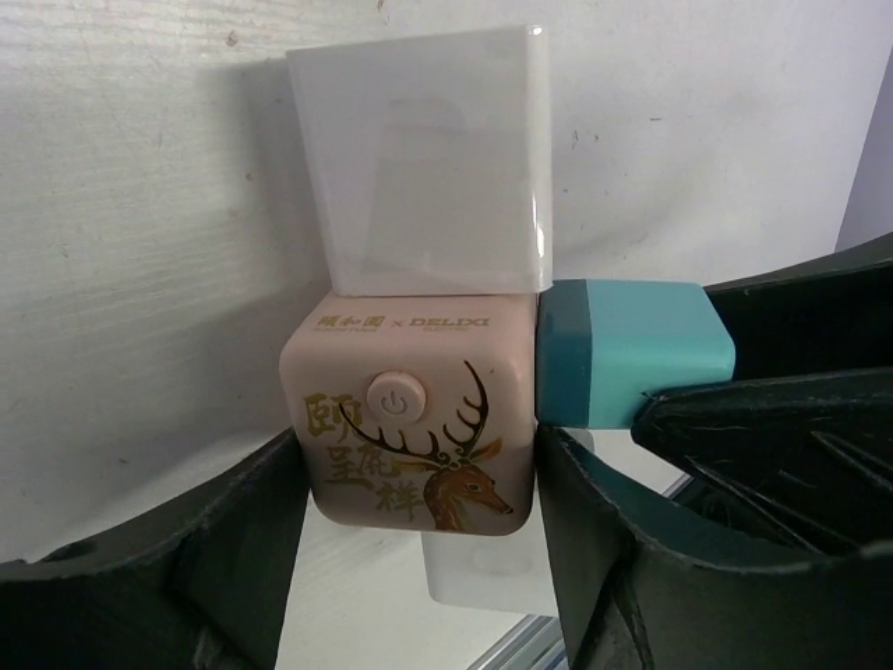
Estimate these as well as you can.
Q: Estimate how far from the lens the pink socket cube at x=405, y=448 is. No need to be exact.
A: 12cm
